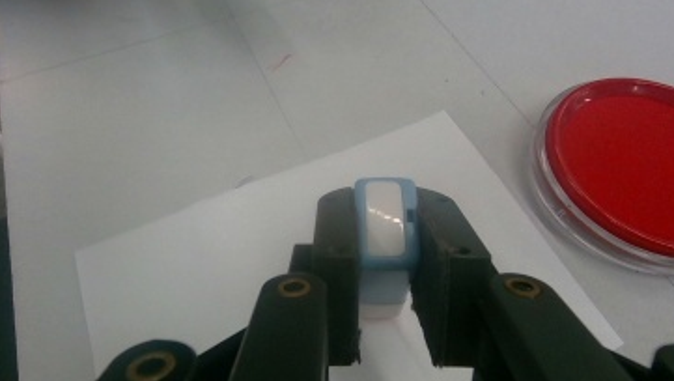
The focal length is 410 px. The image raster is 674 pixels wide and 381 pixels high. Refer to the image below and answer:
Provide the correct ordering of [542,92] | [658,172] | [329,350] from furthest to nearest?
[542,92]
[658,172]
[329,350]

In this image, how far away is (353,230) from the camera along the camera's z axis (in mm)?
85

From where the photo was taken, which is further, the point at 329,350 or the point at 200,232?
the point at 200,232

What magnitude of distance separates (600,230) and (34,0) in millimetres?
275

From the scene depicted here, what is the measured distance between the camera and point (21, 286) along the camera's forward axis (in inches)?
5.30

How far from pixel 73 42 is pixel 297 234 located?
14.9 centimetres

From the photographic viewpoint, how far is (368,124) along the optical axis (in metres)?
0.168

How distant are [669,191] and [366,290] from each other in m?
0.117

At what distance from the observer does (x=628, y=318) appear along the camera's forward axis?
0.416 ft

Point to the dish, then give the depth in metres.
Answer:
(656,169), 0.141 metres

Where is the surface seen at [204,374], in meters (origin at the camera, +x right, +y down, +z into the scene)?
(-0.020, 0.028, 0.061)

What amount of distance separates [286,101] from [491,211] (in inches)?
3.73

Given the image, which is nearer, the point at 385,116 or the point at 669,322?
the point at 669,322

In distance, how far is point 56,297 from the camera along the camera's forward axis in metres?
0.133

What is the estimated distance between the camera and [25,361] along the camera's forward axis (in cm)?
12.3

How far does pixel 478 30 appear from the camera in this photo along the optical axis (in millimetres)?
197

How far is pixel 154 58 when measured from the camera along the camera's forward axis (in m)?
0.189

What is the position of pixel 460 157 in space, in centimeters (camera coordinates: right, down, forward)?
(4.9, -1.3, 15.9)
